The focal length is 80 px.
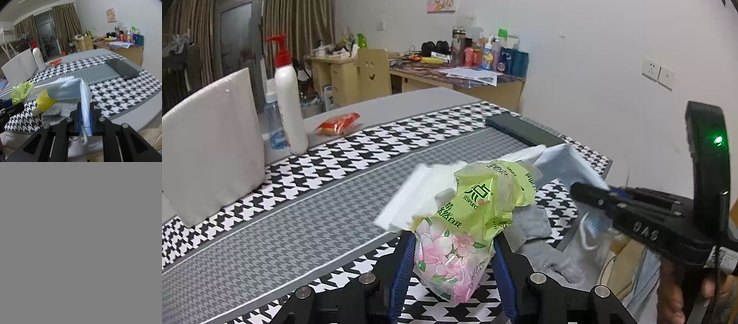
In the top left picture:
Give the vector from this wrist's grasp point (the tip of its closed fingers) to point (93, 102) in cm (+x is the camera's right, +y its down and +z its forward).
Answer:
(2.1, 0.8, 5.0)

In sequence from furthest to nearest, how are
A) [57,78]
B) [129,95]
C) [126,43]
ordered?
[126,43]
[57,78]
[129,95]

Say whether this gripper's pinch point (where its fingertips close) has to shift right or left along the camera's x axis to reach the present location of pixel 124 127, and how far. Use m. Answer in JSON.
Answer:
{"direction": "right", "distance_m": 0.033}

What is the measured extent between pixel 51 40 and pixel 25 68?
12.285 feet

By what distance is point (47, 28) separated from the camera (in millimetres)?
2888

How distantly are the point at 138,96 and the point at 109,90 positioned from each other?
3.32 inches

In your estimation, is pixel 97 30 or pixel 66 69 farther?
pixel 97 30

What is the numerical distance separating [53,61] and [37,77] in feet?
0.48

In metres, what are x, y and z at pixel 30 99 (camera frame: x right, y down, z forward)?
(-0.183, 0.065, 0.226)

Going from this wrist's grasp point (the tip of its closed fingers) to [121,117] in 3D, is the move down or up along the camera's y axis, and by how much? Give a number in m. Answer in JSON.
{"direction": "down", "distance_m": 0.031}

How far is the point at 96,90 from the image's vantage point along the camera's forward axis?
20.7cm

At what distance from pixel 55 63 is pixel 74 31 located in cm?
358.0

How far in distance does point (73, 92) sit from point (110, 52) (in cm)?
45.7

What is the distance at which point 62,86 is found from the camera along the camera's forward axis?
5.35 inches

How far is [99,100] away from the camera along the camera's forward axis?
0.18 meters

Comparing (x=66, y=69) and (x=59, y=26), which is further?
(x=59, y=26)

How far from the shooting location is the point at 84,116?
0.08m

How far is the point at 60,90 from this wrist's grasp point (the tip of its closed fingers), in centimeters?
5.6

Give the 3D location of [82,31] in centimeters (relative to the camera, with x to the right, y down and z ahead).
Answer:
(3.4, -233.1, 302.9)

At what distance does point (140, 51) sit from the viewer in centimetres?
70.5

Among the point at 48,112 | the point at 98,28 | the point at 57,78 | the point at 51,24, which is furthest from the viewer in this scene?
the point at 51,24

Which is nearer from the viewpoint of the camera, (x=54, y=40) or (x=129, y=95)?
(x=129, y=95)

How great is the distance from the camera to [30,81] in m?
0.34

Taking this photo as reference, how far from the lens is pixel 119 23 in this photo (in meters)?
0.91

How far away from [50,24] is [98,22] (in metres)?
2.66

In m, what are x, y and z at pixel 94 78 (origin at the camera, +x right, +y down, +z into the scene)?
(0.047, -0.010, 0.256)

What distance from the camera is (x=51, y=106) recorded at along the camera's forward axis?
0.527ft
